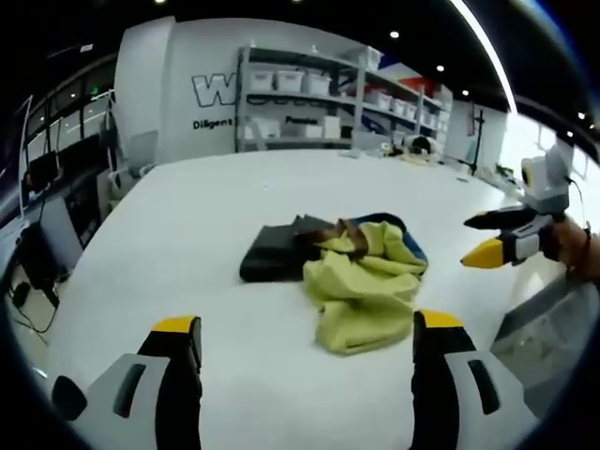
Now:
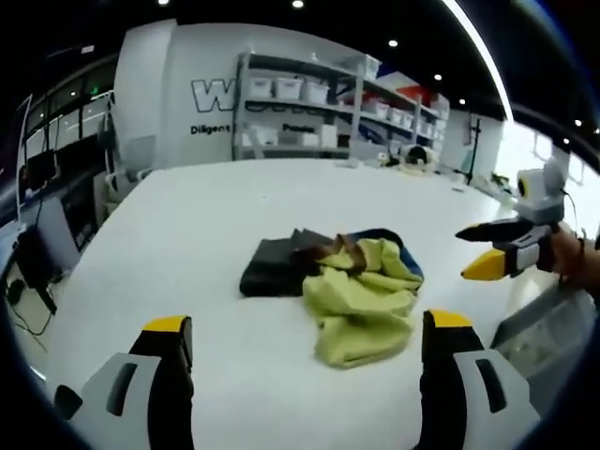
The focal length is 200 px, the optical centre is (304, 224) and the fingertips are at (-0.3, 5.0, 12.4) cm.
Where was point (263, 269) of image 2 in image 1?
[264, 255]
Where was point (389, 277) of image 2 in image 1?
[392, 260]
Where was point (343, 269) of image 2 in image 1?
[345, 253]
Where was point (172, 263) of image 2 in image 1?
[173, 254]
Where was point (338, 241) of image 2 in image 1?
[340, 225]
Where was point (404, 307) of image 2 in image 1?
[408, 290]
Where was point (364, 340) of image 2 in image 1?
[366, 326]
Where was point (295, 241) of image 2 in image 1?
[297, 226]
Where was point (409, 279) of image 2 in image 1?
[412, 264]
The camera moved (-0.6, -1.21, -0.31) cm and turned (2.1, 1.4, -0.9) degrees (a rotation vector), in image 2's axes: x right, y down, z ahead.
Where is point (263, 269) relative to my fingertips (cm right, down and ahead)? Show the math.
Match in image 1: (264, 255)
Lens distortion: small
With the camera's turn undone = (264, 255) rotated by (-2.1, -1.4, 0.9) degrees = (258, 262)
Disparity in y = 262 − 269 = -7 px, too small to triangulate
Depth by eye ≈ 25.9 cm
Right of the camera ≈ -5.4 cm
Down from the camera ≈ 6.1 cm
Offset = (right, down, depth) − fingertips = (-5.4, 6.1, 25.9) − (-0.3, 5.0, 12.4) = (-5.1, 1.1, 13.5) cm
Between the fingers? no
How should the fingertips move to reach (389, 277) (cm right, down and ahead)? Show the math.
Match in image 1: (392, 260)
Lens distortion: small
With the camera's turn undone = (392, 260) rotated by (-2.1, -1.4, 0.9) degrees = (386, 269)
Disparity in y = 269 − 277 = -8 px, too small to triangulate
Depth by eye ≈ 25.2 cm
Right of the camera ≈ 11.8 cm
Down from the camera ≈ 7.3 cm
Offset = (right, down, depth) − fingertips = (11.8, 7.3, 25.2) − (-0.3, 5.0, 12.4) = (12.1, 2.3, 12.8) cm
Between the fingers? no
